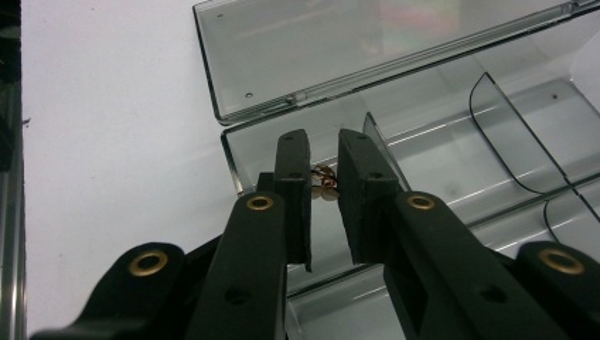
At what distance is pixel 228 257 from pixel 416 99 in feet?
0.450

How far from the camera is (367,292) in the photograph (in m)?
0.130

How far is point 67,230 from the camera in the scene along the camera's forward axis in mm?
150

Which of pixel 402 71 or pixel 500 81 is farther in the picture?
pixel 500 81

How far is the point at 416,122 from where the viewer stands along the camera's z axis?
159 mm

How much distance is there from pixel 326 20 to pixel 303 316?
0.549ft

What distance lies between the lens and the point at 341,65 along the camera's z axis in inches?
6.81

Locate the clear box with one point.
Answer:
[437, 176]

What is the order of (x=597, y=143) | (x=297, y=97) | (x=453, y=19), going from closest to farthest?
(x=297, y=97) < (x=597, y=143) < (x=453, y=19)

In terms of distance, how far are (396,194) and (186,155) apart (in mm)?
120

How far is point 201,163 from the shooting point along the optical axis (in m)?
0.160

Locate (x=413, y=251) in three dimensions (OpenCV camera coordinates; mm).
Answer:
(24, 17, 64)

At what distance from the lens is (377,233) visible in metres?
0.085

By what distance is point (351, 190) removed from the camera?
8.9 centimetres

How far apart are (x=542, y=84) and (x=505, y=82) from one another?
2.0 centimetres

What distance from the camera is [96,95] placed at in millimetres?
183

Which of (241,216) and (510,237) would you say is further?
(510,237)

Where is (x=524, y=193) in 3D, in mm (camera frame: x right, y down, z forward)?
(106, 11, 142)
